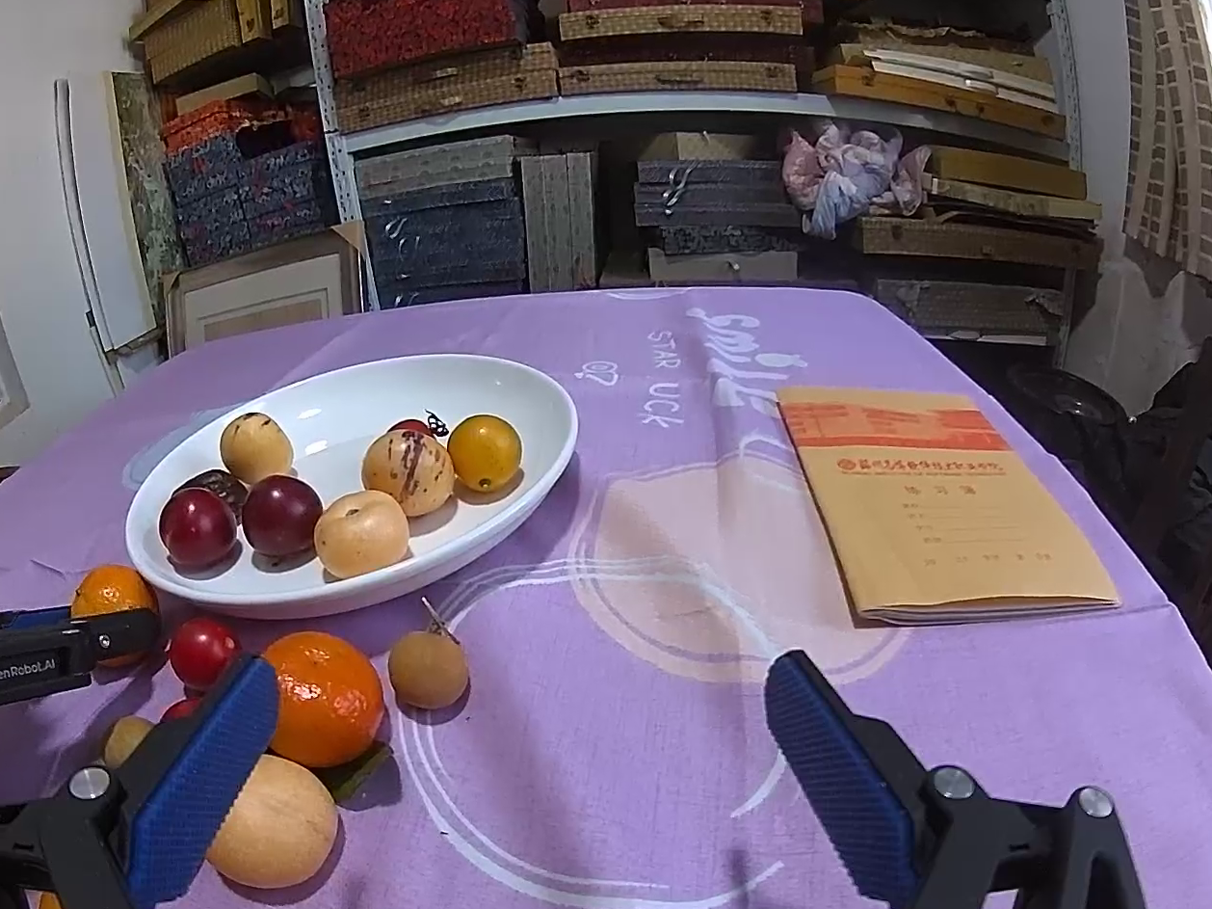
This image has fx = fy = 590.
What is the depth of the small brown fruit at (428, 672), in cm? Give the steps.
Real size ~ 2.9 cm
Opposite edges: (402, 636), (452, 705)
Size in pixels = sqrt((452 - 402)**2 + (705 - 636)**2) = 85 px
Depth = focal length * real size / size in pixels = 590 * 2.9 / 85 = 20.1 cm
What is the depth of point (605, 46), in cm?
102.3
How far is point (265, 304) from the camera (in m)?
1.365
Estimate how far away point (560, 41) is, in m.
1.034
